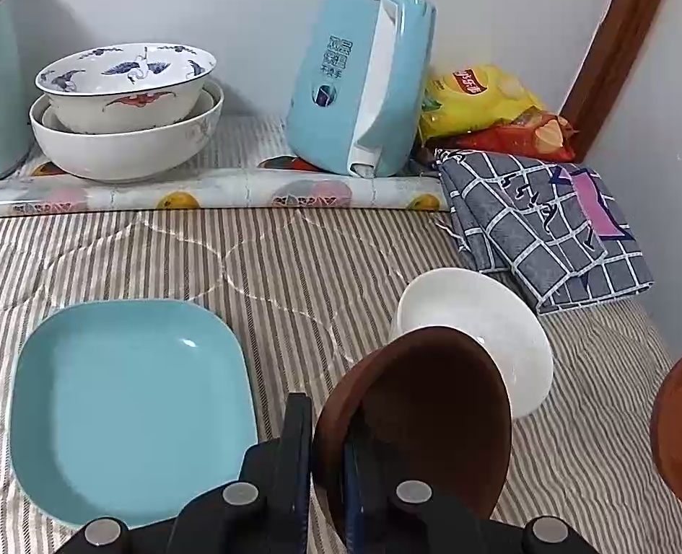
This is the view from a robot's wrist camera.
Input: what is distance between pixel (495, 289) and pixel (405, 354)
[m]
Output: Just about 0.236 m.
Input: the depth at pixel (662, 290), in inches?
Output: It's roughly 21.9 in from the lens.
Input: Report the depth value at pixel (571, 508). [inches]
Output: Close to 10.8 in.
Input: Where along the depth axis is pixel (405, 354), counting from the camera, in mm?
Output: I'd estimate 116 mm.
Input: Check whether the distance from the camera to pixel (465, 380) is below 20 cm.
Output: Yes
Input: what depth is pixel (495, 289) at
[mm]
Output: About 328 mm.
